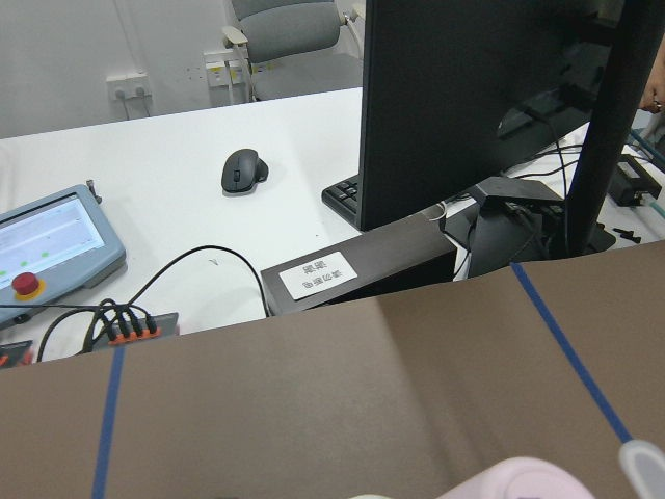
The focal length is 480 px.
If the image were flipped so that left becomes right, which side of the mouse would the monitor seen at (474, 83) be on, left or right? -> left
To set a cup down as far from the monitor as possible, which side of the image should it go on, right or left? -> left
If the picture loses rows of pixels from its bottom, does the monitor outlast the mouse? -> yes
